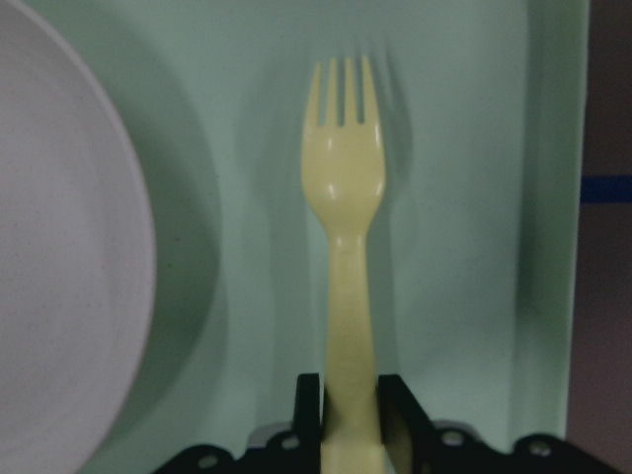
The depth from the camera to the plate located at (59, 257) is 6.7 inches.
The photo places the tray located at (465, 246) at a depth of 6.5 inches.
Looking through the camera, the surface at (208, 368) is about 6.8 inches away.
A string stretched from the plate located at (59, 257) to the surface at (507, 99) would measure 6.8 inches.
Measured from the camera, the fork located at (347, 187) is 6.2 inches away.
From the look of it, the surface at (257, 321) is 6.7 inches from the camera.
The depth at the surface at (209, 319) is 6.7 inches.
